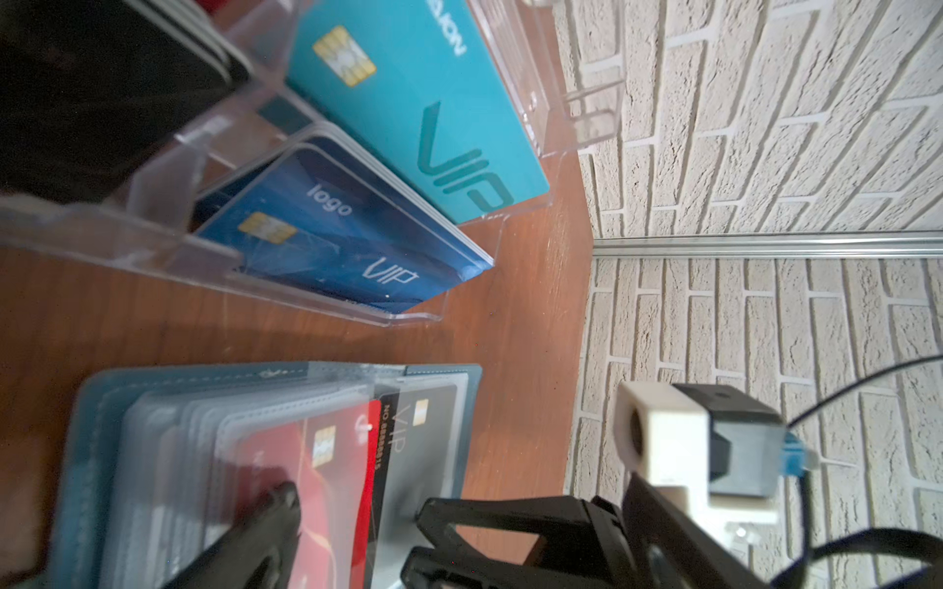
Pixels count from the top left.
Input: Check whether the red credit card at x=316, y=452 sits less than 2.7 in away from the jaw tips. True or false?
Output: true
